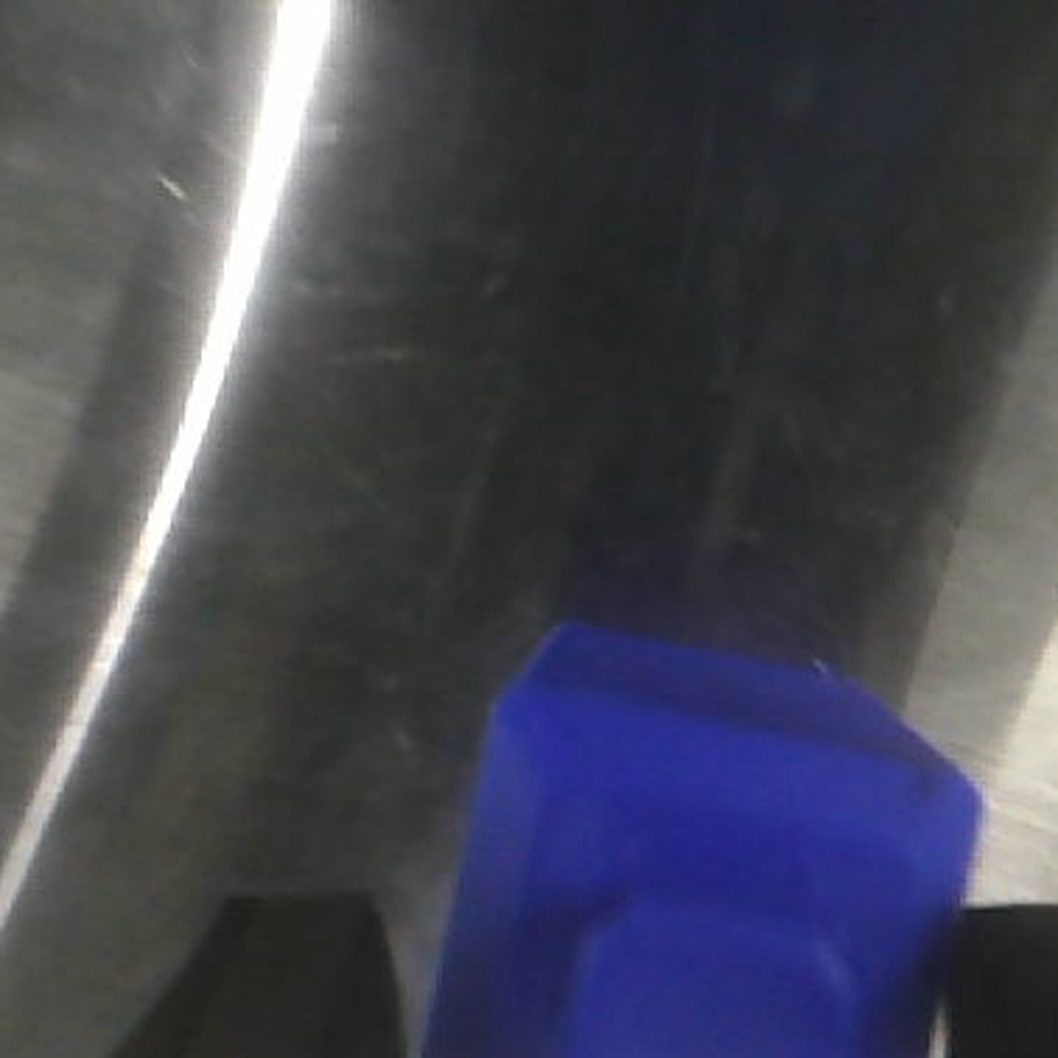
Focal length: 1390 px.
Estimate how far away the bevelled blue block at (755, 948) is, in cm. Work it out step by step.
Actual size ≈ 4.1 cm
Endpoints: (459, 887), (939, 987)
Size in pixels = sqrt((939 - 459)^2 + (987 - 887)^2) = 490 px
Depth = focal length * actual size / size in pixels = 1390 * 4.1 / 490 = 11.6 cm
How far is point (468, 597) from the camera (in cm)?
19.5
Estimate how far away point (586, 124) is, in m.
0.192
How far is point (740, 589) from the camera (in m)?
0.197
